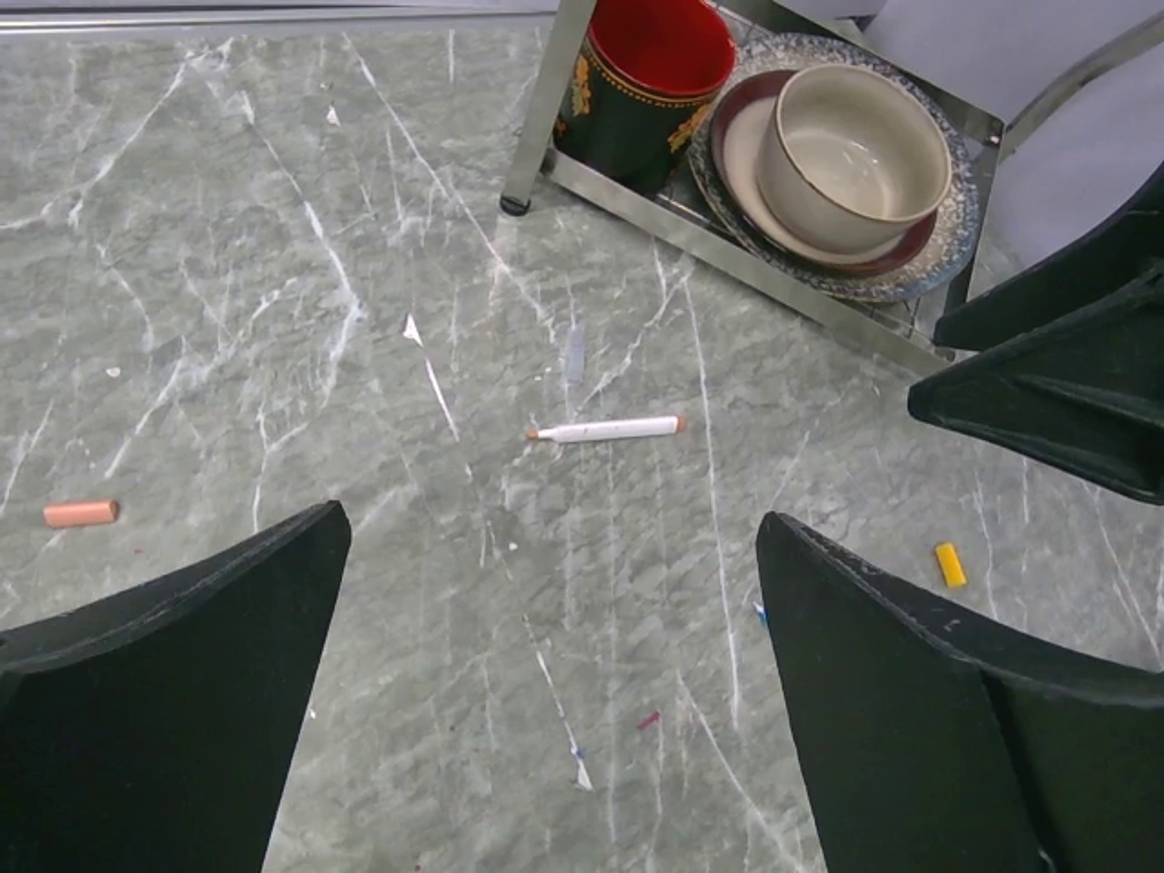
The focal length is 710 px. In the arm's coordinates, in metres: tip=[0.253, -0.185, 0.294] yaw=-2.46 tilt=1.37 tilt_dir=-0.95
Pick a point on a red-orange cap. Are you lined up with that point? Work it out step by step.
Red-orange cap: pixel (80, 515)
Where the gripper would land if it went straight down: (422, 699)
Gap right in the picture ≈ -0.190 m
Gap up in the picture ≈ 0.080 m
Picture right, in the arm's axes = (cos(yaw), sin(yaw)) = (cos(-2.46), sin(-2.46)) = (-0.777, -0.630)
Picture up, in the arm's axes = (-sin(yaw), cos(yaw)) = (0.630, -0.777)
Move = gap right × picture right + gap up × picture up = -0.190 × (-0.777, -0.630) + 0.080 × (0.630, -0.777) = (0.198, 0.058) m
Target = tip + move = (0.253, -0.185) + (0.198, 0.058) = (0.451, -0.127) m
Distance to move = √(0.198² + 0.058²) = 0.206 m
Lined up (within 0.02 m)? 0.206 ≥ 0.02, so no
